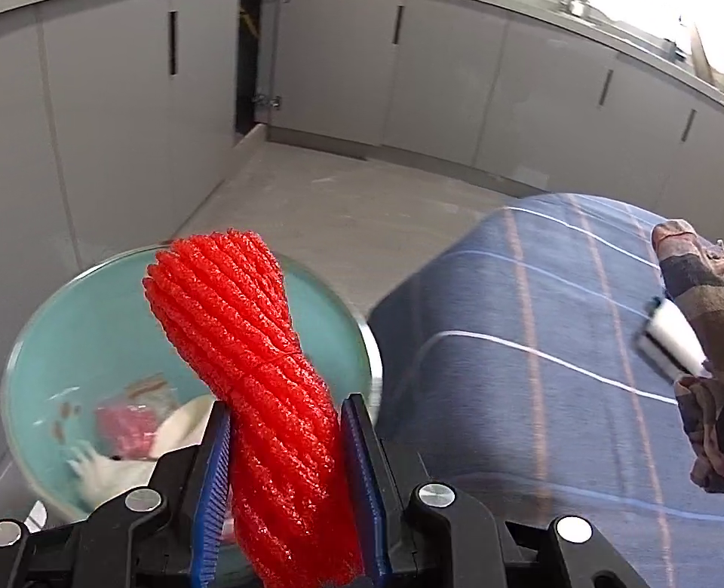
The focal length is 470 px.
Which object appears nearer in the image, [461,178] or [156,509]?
[156,509]

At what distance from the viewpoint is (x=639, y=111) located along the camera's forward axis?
1504 mm

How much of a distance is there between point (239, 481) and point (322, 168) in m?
1.740

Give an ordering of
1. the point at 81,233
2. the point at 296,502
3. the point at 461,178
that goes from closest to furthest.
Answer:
the point at 296,502 < the point at 81,233 < the point at 461,178

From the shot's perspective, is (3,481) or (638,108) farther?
(638,108)

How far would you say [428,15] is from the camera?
145.0cm

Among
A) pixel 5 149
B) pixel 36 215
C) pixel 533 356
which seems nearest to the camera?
pixel 533 356

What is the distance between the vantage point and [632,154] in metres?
1.625

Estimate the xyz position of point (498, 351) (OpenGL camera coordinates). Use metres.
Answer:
(0.083, -0.034, -0.272)

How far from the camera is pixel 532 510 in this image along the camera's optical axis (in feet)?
0.634

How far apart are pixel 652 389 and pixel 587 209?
23.8 cm

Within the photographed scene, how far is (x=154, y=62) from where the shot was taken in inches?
31.81

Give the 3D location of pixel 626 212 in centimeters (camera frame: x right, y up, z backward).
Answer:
(32.2, 9.6, -49.1)

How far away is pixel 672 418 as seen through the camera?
26.8 centimetres

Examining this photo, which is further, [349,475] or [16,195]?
[16,195]

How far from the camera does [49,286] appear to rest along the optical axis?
678mm

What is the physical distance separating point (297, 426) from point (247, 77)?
1.855 metres

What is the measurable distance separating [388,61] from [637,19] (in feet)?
4.544

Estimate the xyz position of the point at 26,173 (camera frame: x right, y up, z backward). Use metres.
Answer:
(-0.490, 0.186, -0.546)

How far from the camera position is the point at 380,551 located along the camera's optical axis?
2.86 inches

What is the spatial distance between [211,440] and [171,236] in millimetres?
1176

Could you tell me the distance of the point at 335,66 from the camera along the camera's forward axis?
1620 millimetres

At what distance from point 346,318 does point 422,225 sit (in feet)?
4.374
